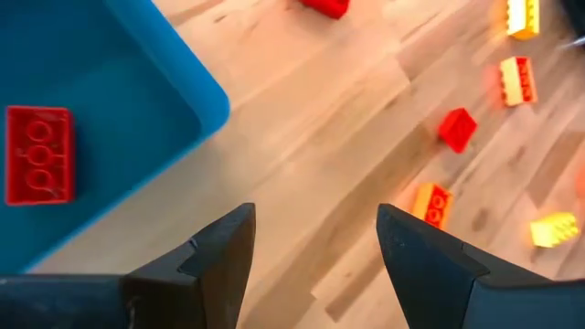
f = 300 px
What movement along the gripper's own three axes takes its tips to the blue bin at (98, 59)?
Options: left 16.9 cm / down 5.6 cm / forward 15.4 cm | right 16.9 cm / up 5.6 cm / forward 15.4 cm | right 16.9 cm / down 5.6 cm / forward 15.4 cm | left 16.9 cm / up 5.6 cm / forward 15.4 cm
left 16.9 cm / up 5.6 cm / forward 15.4 cm
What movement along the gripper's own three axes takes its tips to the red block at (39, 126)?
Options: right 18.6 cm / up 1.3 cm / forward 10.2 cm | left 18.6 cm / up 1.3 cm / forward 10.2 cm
left 18.6 cm / up 1.3 cm / forward 10.2 cm
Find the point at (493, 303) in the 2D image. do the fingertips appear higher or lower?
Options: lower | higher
higher
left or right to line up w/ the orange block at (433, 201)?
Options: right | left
right
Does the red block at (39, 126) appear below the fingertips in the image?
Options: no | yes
no
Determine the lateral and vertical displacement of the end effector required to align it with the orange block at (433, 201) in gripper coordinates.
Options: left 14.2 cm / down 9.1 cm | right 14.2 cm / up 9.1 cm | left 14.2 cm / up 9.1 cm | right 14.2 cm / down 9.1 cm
right 14.2 cm / down 9.1 cm
